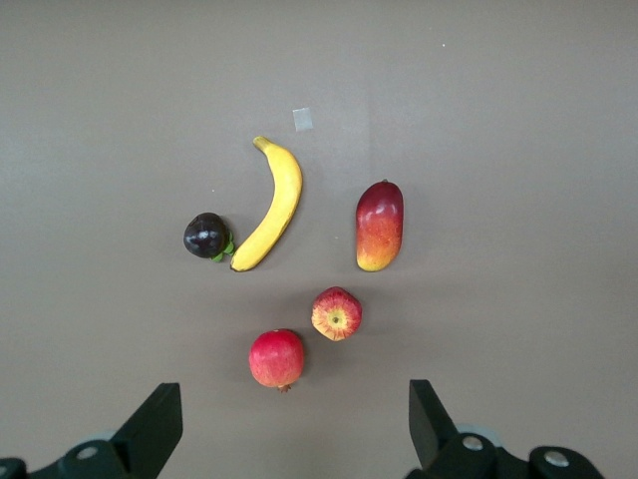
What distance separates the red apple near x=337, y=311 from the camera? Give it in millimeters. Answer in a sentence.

The red apple near x=337, y=311 sits 513 millimeters from the camera.

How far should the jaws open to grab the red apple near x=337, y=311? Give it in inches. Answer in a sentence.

The estimated width of the red apple near x=337, y=311 is 2.7 inches.

